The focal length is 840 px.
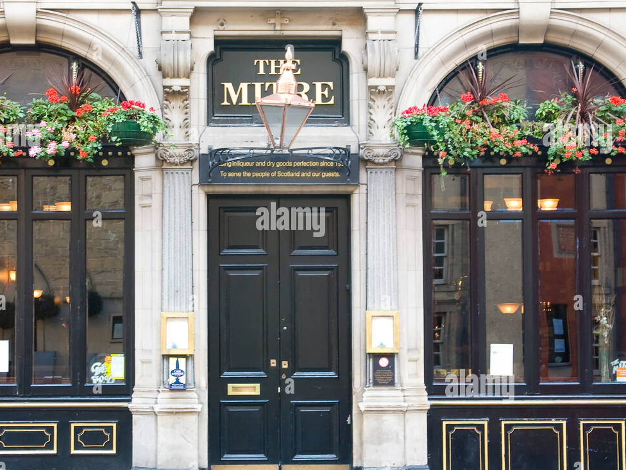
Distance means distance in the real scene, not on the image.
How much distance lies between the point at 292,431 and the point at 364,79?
4.45 meters

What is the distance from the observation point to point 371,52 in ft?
34.0

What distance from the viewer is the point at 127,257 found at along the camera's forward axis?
1047 centimetres

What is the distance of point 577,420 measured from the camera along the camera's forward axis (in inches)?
412

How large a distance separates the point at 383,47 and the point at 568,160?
2769 mm

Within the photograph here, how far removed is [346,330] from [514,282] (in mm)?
2213

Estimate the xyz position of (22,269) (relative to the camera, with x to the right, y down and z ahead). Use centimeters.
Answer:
(-365, 44, 1046)

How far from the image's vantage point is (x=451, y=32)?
10.6 metres

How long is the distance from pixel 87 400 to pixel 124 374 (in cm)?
55

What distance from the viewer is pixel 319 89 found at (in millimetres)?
10712

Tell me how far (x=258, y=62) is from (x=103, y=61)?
1.94m

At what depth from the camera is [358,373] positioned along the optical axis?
1028 centimetres

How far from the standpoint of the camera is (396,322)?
1019 centimetres

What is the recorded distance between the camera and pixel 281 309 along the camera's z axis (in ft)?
34.3

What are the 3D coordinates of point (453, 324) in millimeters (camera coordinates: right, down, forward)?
(1773, 1128, 10642)

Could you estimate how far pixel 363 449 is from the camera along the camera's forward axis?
33.2 ft

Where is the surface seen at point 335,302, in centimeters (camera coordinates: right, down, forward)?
(28, 84, 1051)

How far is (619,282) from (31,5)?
26.6ft
